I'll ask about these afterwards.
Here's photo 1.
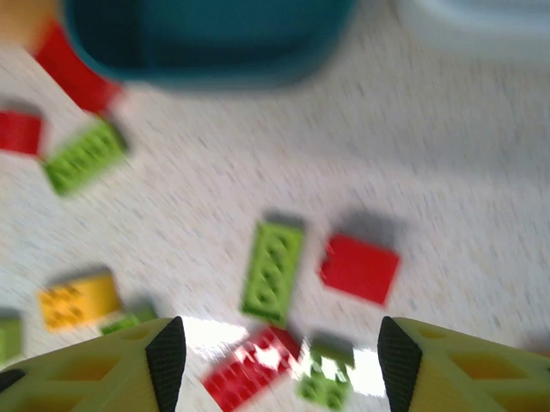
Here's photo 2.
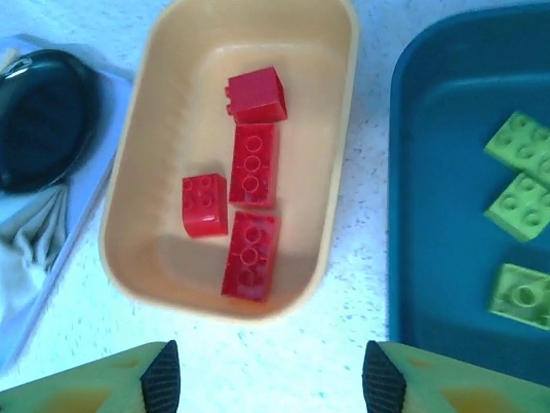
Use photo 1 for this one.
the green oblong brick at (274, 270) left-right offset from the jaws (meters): left by 0.004
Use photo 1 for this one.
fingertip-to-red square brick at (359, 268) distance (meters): 0.110
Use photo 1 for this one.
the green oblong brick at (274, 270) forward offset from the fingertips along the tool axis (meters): 0.114
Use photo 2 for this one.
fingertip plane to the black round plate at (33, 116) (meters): 0.325
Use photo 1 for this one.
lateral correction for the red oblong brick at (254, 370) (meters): left by 0.016
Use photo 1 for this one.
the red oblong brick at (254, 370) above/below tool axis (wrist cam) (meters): down by 0.119
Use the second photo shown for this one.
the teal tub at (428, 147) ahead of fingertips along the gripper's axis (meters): 0.220
